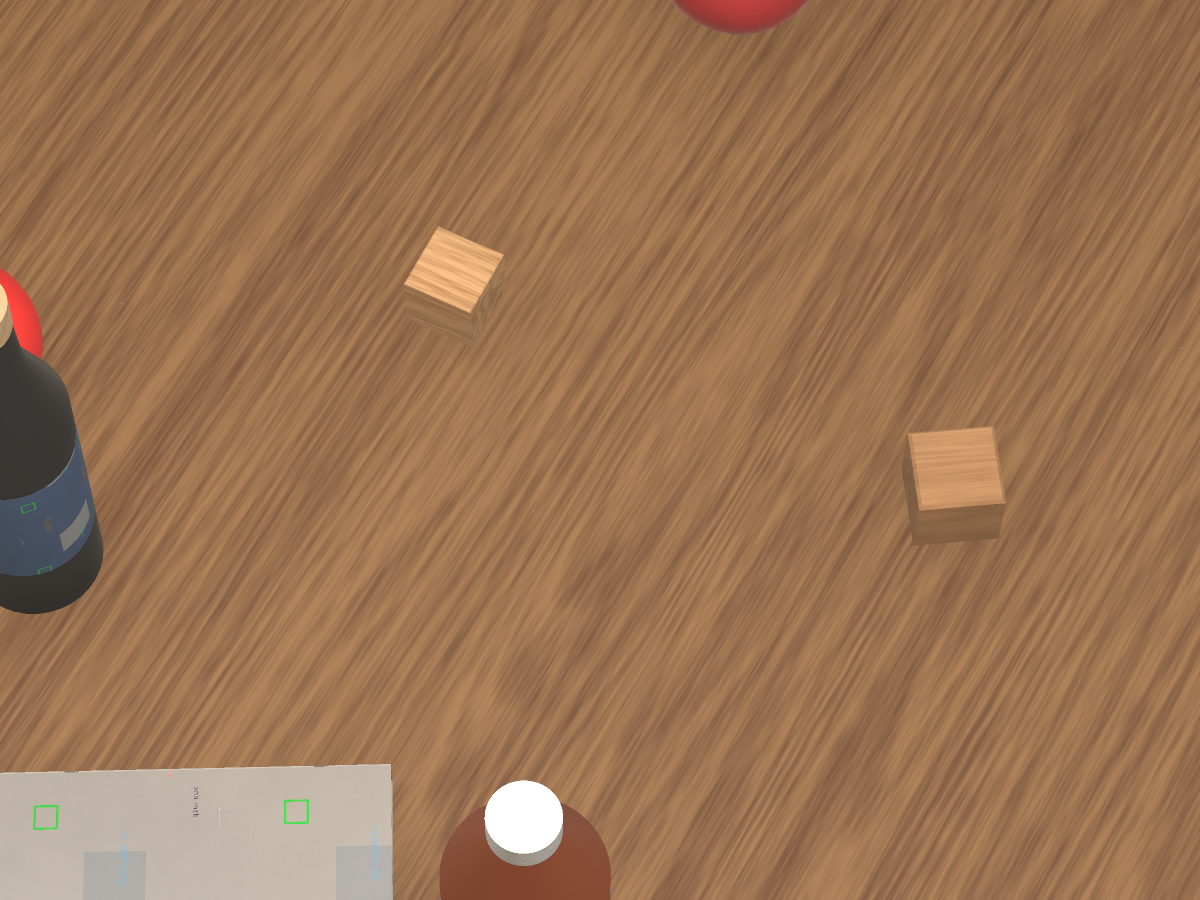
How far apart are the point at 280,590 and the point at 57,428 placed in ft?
0.55

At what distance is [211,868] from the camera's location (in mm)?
1740

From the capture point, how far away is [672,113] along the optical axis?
1.93m

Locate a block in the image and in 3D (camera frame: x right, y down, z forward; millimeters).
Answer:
(953, 485), at (157, 16, 1801)

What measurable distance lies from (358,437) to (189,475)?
3.10 inches

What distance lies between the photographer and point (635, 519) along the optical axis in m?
1.83

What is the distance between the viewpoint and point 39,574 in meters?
1.78

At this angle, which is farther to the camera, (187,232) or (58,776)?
(187,232)

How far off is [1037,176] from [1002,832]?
13.15 inches

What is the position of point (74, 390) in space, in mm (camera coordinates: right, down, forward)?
(-242, -27, 1863)

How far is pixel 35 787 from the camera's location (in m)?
1.76

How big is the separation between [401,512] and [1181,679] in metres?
0.36

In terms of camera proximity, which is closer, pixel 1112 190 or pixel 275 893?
pixel 275 893

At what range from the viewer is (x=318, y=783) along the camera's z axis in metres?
1.76

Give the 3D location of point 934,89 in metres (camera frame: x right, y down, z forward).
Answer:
(0.160, -0.173, 1.940)

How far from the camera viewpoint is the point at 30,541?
1746 millimetres

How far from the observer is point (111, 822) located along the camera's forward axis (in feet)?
5.74

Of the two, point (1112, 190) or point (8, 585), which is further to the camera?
point (1112, 190)
